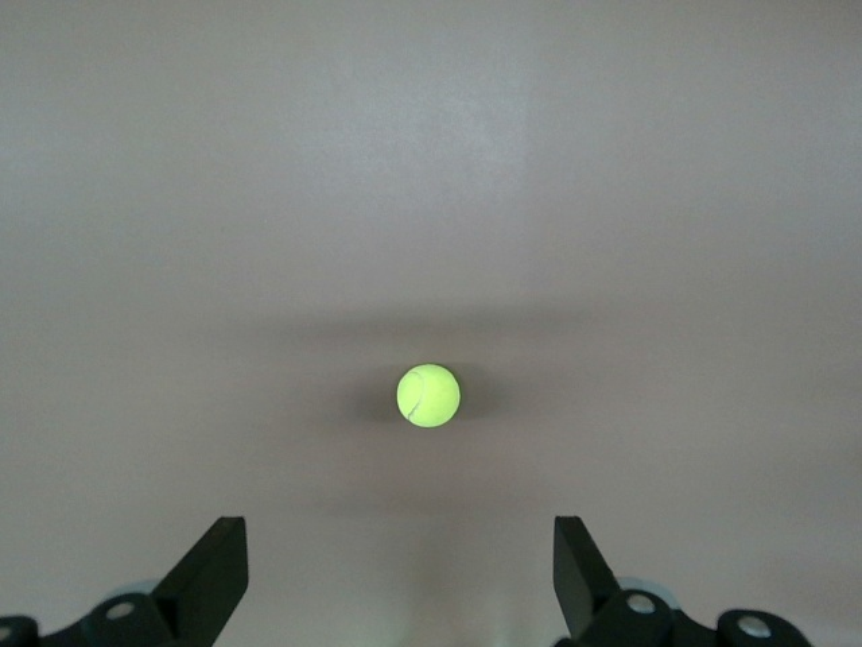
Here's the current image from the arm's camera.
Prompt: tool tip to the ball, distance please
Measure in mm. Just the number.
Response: 345

